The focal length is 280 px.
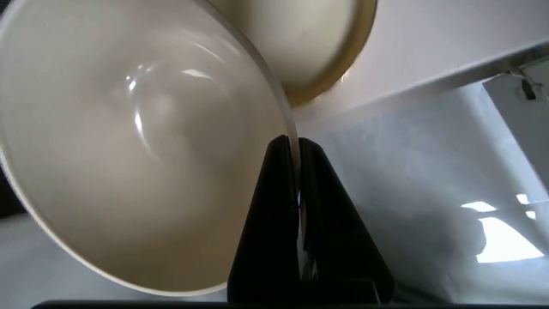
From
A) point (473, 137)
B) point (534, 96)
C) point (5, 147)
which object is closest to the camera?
point (5, 147)

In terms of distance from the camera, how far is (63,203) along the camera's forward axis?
0.168 meters

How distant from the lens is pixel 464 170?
1.733ft

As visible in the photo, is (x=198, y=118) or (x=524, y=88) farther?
(x=524, y=88)

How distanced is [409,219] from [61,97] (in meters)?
0.603

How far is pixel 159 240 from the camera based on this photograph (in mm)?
174

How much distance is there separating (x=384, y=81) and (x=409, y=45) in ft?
0.095

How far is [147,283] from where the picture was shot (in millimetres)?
156

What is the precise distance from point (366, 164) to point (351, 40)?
409mm

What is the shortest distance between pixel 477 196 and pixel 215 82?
1.869 ft

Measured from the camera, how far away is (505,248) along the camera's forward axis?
52.7 centimetres

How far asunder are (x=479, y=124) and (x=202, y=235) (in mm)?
546

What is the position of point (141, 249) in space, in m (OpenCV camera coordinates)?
(-0.081, 0.058, 0.170)

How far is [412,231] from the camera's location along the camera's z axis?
22.77 inches

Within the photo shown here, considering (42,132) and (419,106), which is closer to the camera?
(42,132)

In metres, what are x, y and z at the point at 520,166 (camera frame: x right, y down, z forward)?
(0.440, 0.021, 0.497)

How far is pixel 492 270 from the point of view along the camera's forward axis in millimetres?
541

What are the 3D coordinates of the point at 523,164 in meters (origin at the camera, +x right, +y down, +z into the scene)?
(0.445, 0.018, 0.495)

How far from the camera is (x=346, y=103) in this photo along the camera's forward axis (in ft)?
0.726

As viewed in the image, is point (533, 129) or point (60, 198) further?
point (533, 129)

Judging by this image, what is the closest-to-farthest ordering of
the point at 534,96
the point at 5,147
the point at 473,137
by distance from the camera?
the point at 5,147 < the point at 534,96 < the point at 473,137

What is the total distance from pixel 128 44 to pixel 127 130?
55 mm

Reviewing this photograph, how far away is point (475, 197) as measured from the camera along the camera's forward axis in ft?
1.736
